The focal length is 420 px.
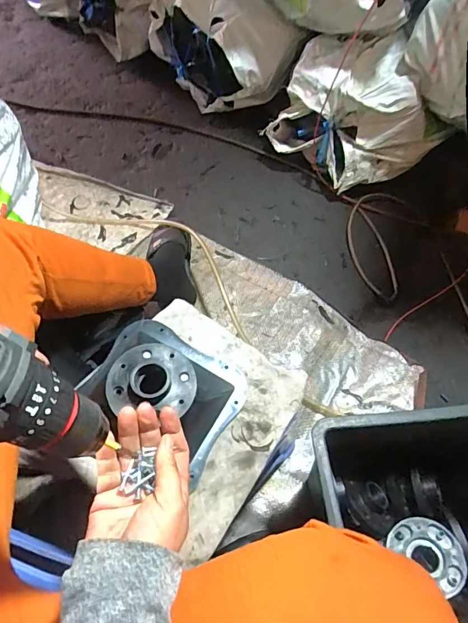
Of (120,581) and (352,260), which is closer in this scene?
(120,581)

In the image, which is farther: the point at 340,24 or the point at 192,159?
the point at 192,159

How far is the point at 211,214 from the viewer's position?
1033 millimetres

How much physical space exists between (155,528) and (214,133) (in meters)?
1.108

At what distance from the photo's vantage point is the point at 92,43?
4.693ft

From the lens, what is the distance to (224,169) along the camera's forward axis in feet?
3.686

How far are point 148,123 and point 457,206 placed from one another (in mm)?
851

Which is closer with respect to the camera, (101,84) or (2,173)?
(2,173)

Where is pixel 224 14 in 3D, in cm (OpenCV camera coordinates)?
(-2.4, -73.2, 103.9)

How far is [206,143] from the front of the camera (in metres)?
1.181

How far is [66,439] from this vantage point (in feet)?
0.849

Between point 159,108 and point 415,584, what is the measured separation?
127.2 centimetres

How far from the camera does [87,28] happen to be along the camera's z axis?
138.0 cm

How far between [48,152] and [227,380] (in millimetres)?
925

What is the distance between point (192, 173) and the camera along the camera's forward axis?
110.8 centimetres

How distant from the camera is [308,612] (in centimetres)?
30.6

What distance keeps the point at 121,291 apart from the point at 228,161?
61.9 cm

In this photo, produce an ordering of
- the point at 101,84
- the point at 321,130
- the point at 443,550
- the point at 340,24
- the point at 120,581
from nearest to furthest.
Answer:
1. the point at 120,581
2. the point at 443,550
3. the point at 340,24
4. the point at 321,130
5. the point at 101,84

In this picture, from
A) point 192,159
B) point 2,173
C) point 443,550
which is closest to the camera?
point 443,550

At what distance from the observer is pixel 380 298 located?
3.108 ft

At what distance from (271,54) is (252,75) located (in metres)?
0.091

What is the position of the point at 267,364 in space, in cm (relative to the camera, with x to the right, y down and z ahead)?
(4.5, 7.2, 57.6)

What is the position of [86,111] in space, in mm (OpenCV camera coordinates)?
(-438, -595, 1254)
